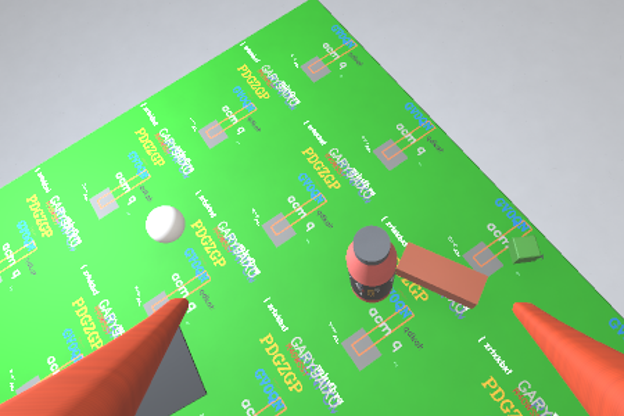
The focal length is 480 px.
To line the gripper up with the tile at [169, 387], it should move 15.9 cm left and 24.9 cm down.
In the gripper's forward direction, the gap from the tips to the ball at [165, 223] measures 37.9 cm.
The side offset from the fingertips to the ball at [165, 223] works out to 17.4 cm left.
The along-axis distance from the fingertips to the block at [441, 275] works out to 32.8 cm.
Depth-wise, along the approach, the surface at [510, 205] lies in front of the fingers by 39.1 cm.
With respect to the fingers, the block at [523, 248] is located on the right.
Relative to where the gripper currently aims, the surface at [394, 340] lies 7.2 cm right and 19.8 cm down.
